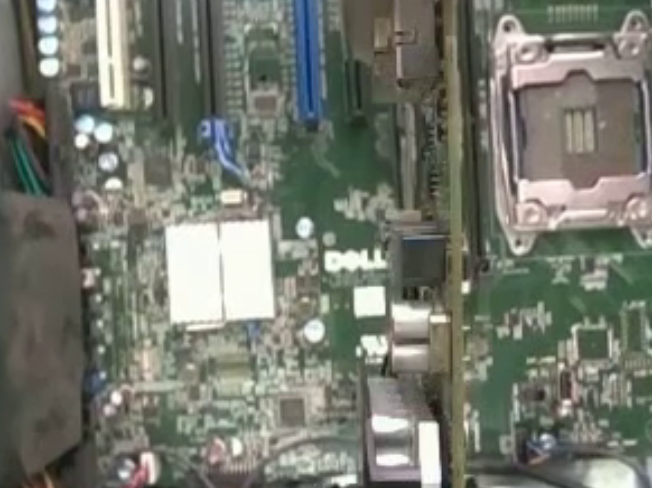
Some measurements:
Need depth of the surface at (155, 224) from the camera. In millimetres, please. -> Depth: 383 millimetres.
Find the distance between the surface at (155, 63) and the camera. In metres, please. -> Looks like 0.38 metres.
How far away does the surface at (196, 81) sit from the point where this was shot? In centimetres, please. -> Depth: 38 centimetres.
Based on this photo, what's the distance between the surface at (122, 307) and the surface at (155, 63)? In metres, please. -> ~0.11 metres
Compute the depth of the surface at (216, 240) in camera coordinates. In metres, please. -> I'd say 0.38 metres.
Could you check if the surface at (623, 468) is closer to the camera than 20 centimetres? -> no
